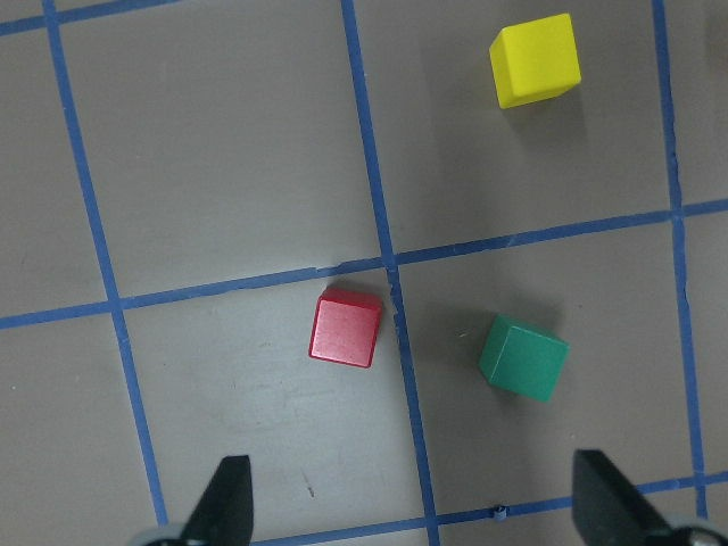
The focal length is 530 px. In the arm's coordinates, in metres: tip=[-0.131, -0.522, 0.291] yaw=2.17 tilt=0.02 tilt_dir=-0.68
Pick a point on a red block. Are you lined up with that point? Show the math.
Red block: pixel (347, 315)
Spot straight below the gripper: (389, 303)
Error right in the image ≈ -0.032 m
Error up in the image ≈ 0.000 m
Image right, in the arm's axes = (cos(yaw), sin(yaw)) = (cos(2.17), sin(2.17)) = (-0.564, 0.826)
Image up, in the arm's axes = (-sin(yaw), cos(yaw)) = (-0.826, -0.564)
Move = error right · image right + error up · image up = -0.032 · (-0.564, 0.826) + 0.000 · (-0.826, -0.564) = (0.018, -0.026) m
Goal = tip + move = (-0.131, -0.522) + (0.018, -0.026) = (-0.113, -0.548) m
Length of the move = √(0.018² + (-0.026)²) = 0.032 m
Lined up (within 0.02 m)? 0.032 ≥ 0.02, so no
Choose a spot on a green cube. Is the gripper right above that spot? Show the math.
Green cube: pixel (521, 361)
Spot straight below the gripper: (389, 303)
Error right in the image ≈ 0.100 m
Error up in the image ≈ -0.037 m
Image right, in the arm's axes = (cos(yaw), sin(yaw)) = (cos(2.17), sin(2.17)) = (-0.564, 0.826)
Image up, in the arm's axes = (-sin(yaw), cos(yaw)) = (-0.826, -0.564)
Move = error right · image right + error up · image up = 0.100 · (-0.564, 0.826) + (-0.037) · (-0.826, -0.564) = (-0.026, 0.103) m
Goal = tip + move = (-0.131, -0.522) + (-0.026, 0.103) = (-0.157, -0.419) m
Length of the move = √((-0.026)² + 0.103²) = 0.106 m
Lined up (within 0.02 m)? 0.106 ≥ 0.02, so no
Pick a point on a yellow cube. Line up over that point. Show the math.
Yellow cube: pixel (535, 59)
Spot straight below the gripper: (389, 303)
Error right in the image ≈ 0.104 m
Error up in the image ≈ 0.186 m
Image right, in the arm's axes = (cos(yaw), sin(yaw)) = (cos(2.17), sin(2.17)) = (-0.564, 0.826)
Image up, in the arm's axes = (-sin(yaw), cos(yaw)) = (-0.826, -0.564)
Move = error right · image right + error up · image up = 0.104 · (-0.564, 0.826) + 0.186 · (-0.826, -0.564) = (-0.212, -0.019) m
Goal = tip + move = (-0.131, -0.522) + (-0.212, -0.019) = (-0.343, -0.541) m
Length of the move = √((-0.212)² + (-0.019)²) = 0.213 m
Lined up already (within 0.02 m)? 0.213 ≥ 0.02, so no
